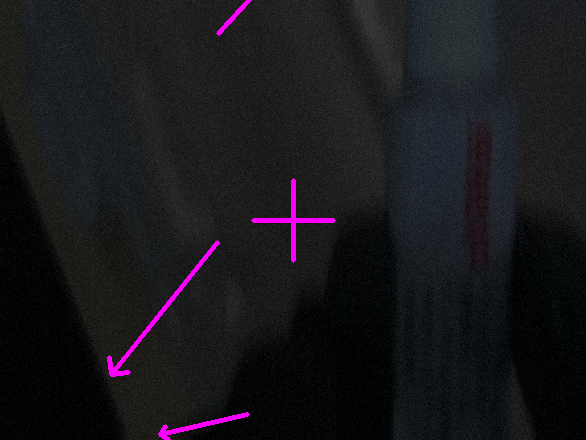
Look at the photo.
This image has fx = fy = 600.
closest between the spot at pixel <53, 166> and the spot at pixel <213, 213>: spot at pixel <53, 166>
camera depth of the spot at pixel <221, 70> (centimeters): 30
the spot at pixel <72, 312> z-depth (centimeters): 31
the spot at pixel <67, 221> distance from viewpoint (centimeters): 30
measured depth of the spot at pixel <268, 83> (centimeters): 30
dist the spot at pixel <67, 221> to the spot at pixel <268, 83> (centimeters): 11
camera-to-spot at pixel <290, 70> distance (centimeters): 29
